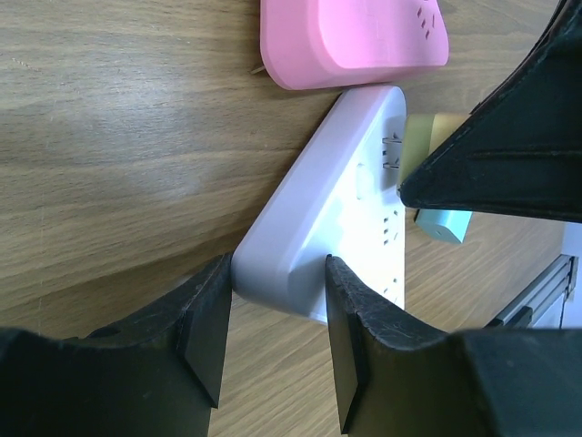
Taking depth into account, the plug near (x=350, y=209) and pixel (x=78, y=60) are 12cm apart.
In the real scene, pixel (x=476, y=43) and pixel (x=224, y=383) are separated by 33cm, point to point.
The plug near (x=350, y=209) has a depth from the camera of 17cm.
